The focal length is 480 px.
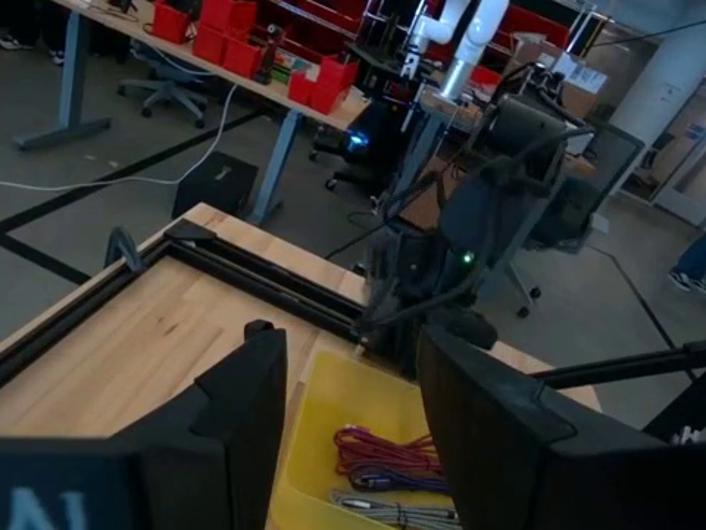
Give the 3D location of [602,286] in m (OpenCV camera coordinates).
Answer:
(1.977, 0.171, 3.933)

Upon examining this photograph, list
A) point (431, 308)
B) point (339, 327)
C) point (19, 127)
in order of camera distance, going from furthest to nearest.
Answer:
point (19, 127) > point (339, 327) > point (431, 308)

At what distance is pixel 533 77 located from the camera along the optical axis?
543 mm

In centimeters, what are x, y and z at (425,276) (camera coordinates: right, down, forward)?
(7.2, 1.1, 48.5)

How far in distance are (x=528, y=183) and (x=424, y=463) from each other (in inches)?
12.34

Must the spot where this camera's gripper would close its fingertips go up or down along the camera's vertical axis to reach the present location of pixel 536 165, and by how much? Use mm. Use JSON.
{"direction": "up", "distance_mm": 109}

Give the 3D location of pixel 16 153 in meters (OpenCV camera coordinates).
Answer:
(-1.688, -0.559, 2.261)

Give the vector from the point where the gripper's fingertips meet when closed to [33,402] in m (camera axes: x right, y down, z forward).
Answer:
(-0.298, 0.107, 0.305)

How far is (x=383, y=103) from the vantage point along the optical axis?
319.1 cm

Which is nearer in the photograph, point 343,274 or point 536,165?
point 536,165

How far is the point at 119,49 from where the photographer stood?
149.17 inches

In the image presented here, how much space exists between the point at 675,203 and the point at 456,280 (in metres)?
6.234

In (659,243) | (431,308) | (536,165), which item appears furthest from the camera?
(659,243)

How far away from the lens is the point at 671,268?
5162 mm

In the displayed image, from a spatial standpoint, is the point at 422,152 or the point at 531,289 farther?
the point at 531,289

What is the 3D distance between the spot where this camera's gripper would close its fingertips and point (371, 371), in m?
0.536

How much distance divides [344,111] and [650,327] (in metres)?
2.881

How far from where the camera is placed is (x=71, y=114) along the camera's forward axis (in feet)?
8.327

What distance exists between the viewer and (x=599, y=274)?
414.4 centimetres

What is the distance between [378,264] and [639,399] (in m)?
2.637

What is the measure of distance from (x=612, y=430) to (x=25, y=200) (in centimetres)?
245.5

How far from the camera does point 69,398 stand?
434 millimetres

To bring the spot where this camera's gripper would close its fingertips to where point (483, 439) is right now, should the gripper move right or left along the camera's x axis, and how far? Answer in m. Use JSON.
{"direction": "right", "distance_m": 0.019}

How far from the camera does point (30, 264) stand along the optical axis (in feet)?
5.621

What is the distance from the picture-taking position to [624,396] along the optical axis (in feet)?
8.311

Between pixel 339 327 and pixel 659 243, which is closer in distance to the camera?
pixel 339 327

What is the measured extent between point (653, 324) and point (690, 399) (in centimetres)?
353.3
